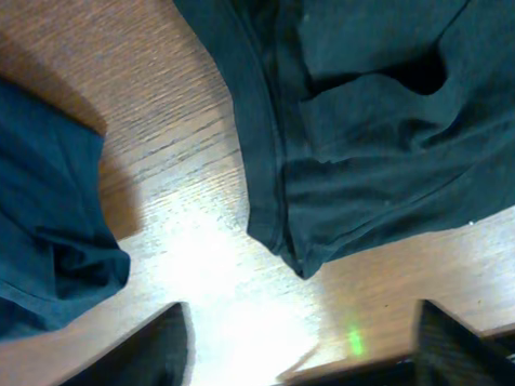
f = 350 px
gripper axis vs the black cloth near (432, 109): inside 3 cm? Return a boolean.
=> False
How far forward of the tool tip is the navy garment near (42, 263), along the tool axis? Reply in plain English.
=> Looks like 7.1 cm.
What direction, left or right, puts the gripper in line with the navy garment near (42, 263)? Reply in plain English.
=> My answer: left.
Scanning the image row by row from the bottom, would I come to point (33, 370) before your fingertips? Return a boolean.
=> True.
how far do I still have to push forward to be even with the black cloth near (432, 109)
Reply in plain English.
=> 9.7 cm forward.
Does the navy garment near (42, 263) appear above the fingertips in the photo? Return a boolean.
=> True.
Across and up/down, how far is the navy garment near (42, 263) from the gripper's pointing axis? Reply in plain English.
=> Go 13.2 cm left and 3.6 cm down.
